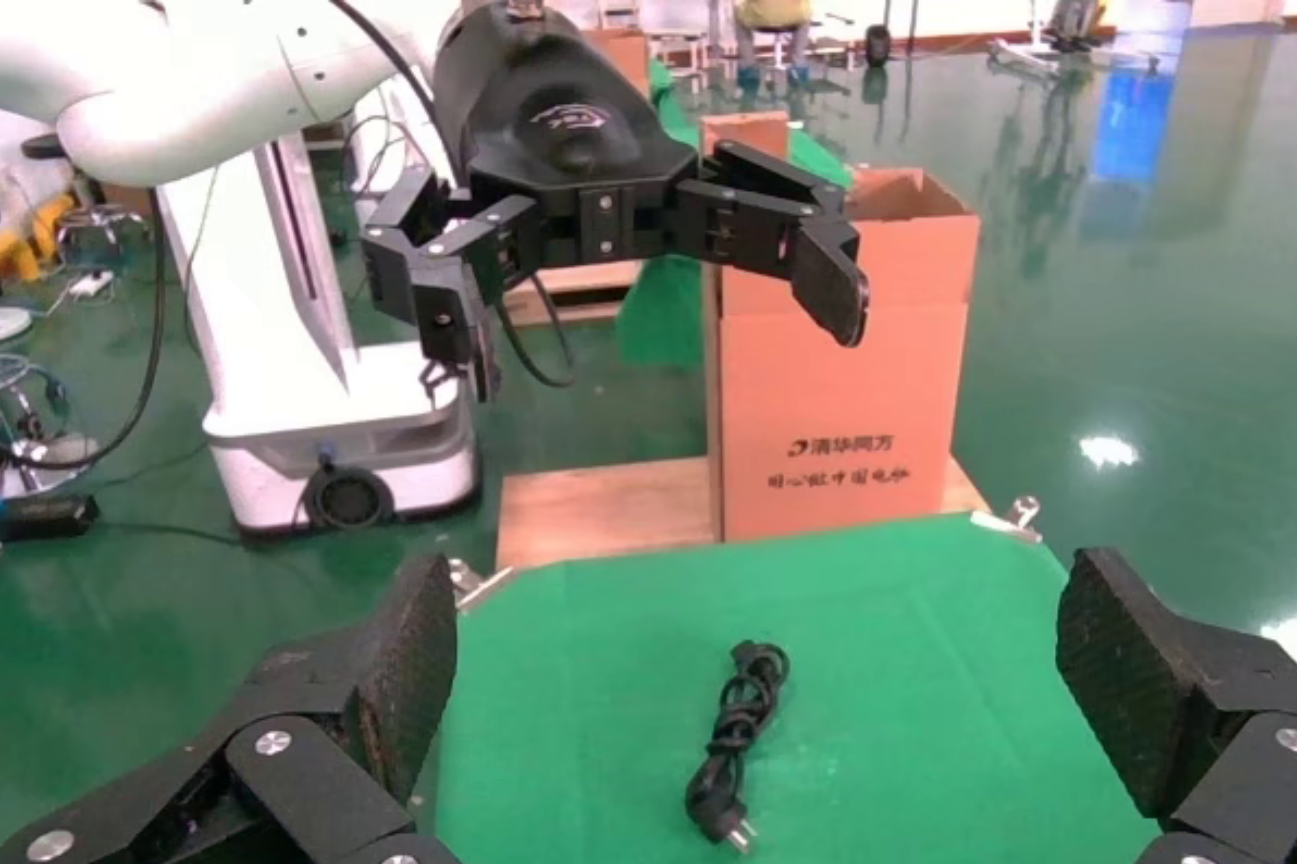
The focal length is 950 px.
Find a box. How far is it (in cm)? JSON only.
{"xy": [828, 412], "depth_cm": 159.9}
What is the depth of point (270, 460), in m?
2.189
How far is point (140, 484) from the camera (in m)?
2.597
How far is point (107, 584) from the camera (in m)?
2.226
